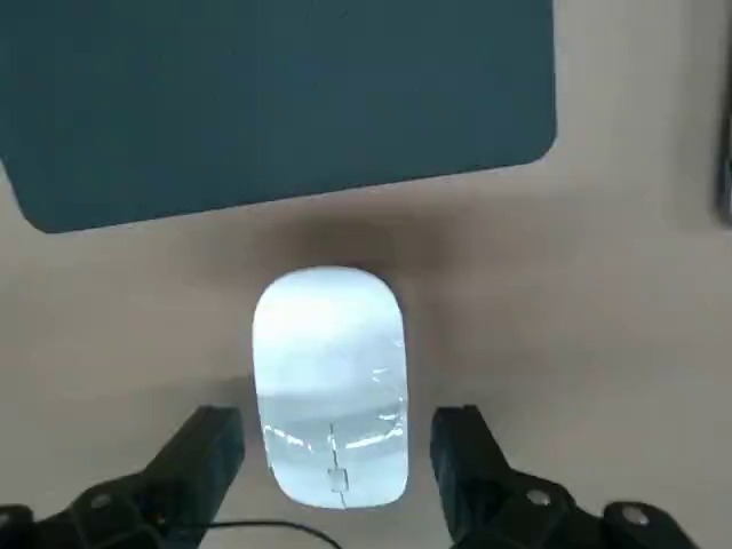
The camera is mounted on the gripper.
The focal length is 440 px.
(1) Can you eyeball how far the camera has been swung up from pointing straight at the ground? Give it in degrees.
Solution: 17
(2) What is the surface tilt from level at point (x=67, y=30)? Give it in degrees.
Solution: 0
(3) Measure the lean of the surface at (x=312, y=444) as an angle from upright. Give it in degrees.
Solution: 89
